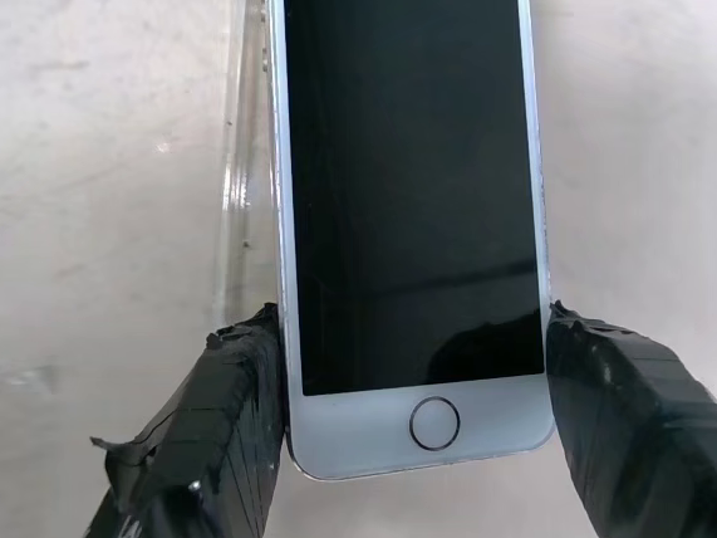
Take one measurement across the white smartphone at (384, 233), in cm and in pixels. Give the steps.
Actual size ~ 5.3 cm
Edges: (280, 237), (544, 227)
Size in the image = sqrt((544 - 280)**2 + (237 - 227)**2) = 264 px
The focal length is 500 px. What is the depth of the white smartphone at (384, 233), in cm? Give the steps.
Distance = focal length * actual size / size in the image = 500 * 5.3 / 264 = 10.0 cm
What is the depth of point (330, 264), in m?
0.09
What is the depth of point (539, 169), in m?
0.10
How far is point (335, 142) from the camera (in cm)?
9.3
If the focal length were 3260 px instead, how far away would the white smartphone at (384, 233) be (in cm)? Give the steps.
Distance = focal length * actual size / size in the image = 3260 * 5.3 / 264 = 65.4 cm
